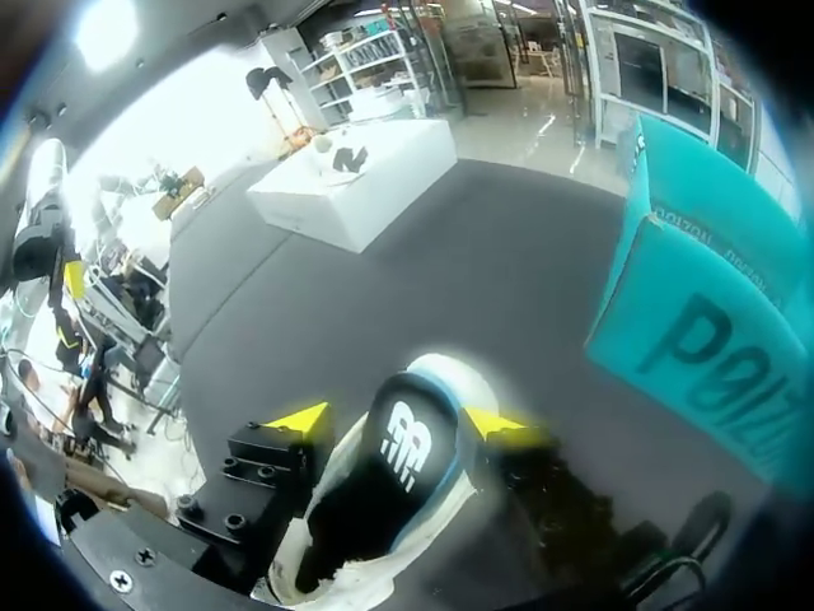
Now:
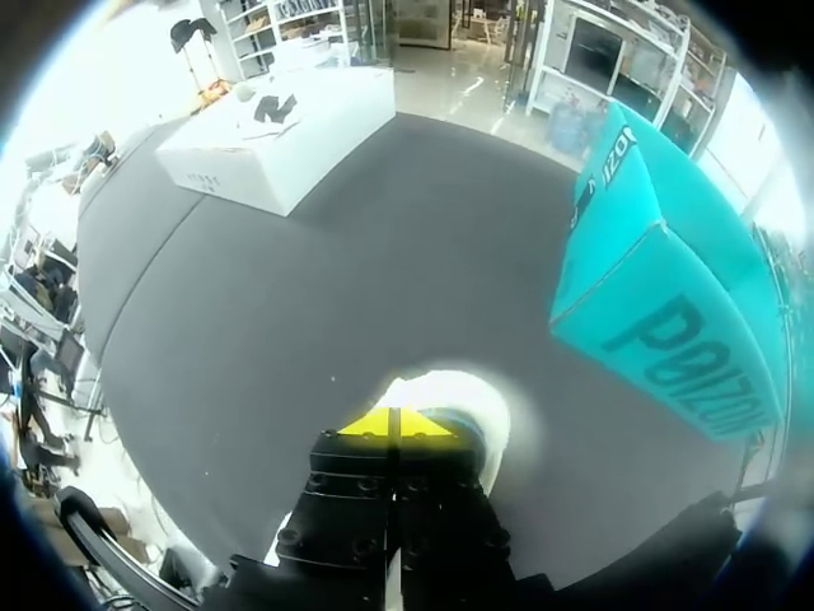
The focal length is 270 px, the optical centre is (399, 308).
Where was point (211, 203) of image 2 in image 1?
[297, 240]
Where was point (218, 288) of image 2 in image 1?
[298, 308]
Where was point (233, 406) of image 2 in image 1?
[294, 402]
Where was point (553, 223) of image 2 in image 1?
[599, 251]
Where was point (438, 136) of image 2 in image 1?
[494, 179]
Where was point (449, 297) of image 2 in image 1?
[491, 322]
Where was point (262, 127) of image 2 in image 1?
[340, 176]
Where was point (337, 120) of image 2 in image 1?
[401, 170]
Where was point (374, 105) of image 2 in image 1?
[435, 153]
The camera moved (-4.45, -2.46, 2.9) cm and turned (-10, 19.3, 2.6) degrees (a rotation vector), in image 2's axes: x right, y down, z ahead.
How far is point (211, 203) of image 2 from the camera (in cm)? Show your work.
Match in image 1: (297, 240)
Lens distortion: too large to triangulate
Depth by eye: about 32.7 cm
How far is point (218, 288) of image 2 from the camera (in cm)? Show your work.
Match in image 1: (298, 308)
Lens distortion: too large to triangulate
Depth by eye: about 26.0 cm
